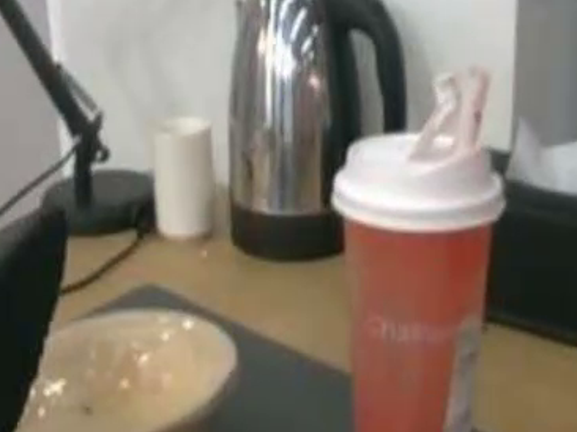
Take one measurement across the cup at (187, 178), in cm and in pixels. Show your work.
True span ≈ 6.8 cm
Edge pixels: (153, 178), (213, 178)
Apparent span = 213 − 153 = 60 px
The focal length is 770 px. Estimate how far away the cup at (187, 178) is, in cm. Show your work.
Depth = focal length × true span / apparent span = 770 × 6.8 / 60 = 87.3 cm
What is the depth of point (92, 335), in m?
0.549
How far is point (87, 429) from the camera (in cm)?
52.9
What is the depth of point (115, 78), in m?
1.218
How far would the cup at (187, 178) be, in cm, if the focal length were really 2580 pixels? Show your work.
Depth = focal length × true span / apparent span = 2580 × 6.8 / 60 = 292.4 cm
